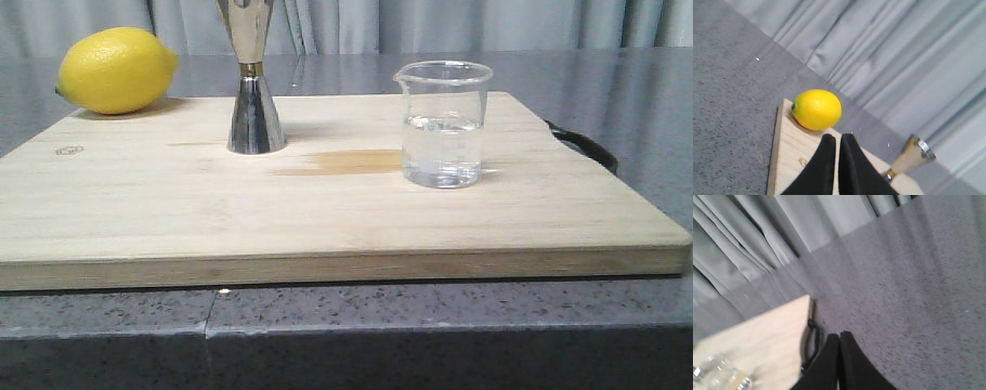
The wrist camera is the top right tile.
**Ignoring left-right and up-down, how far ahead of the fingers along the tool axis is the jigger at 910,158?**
about 19.0 centimetres

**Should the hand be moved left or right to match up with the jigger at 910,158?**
right

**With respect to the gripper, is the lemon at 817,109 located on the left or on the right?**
left

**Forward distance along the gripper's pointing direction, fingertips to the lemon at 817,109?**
about 23.9 centimetres

